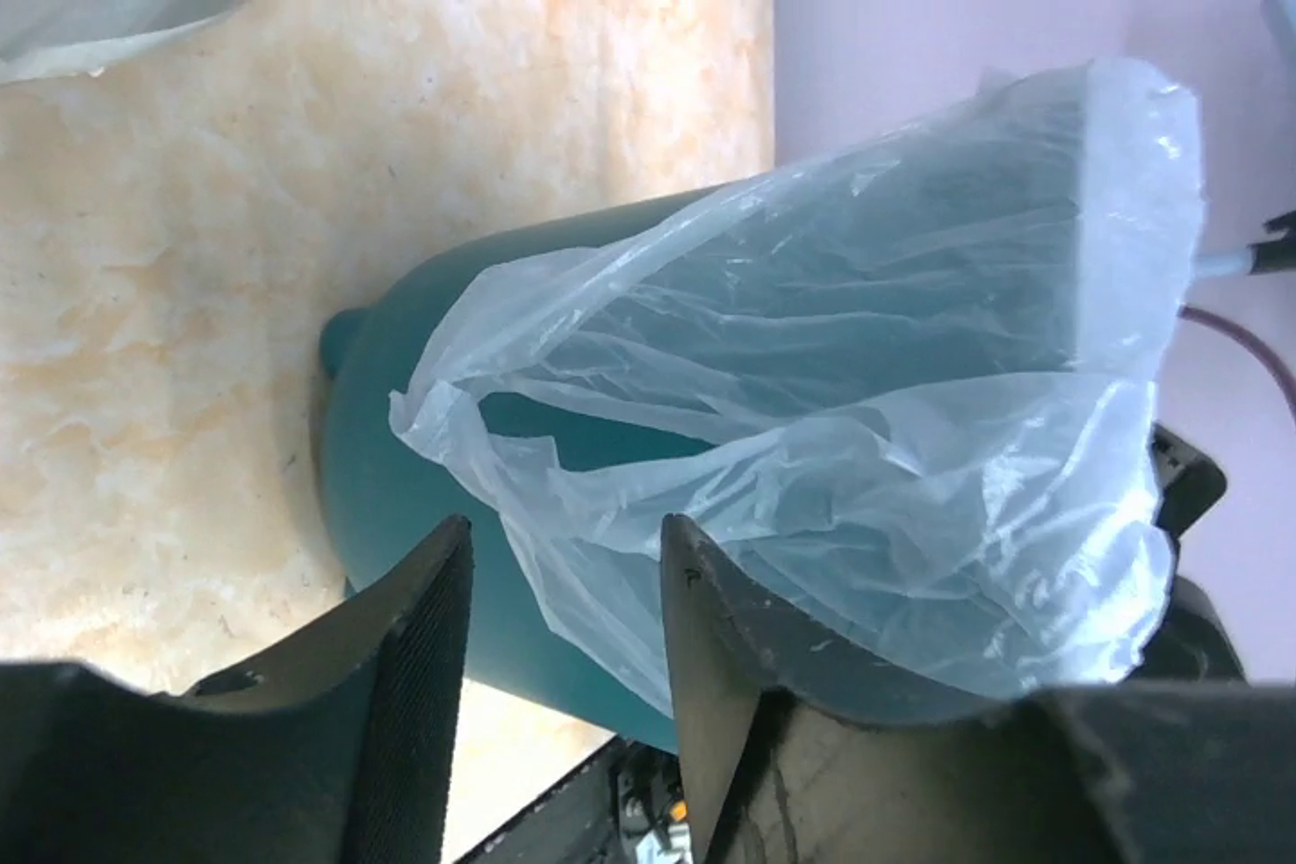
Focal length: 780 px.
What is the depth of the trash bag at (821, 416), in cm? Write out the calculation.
Real size ≈ 16.4 cm
Endpoints: (453, 476), (1157, 363)
Size in pixels = √((1157 − 453)² + (476 − 363)²) = 713 px
Depth = focal length × real size ÷ size in pixels = 780 × 16.4 ÷ 713 = 17.9 cm
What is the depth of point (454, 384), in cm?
20.8
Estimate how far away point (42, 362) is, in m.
0.248
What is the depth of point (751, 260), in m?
0.197
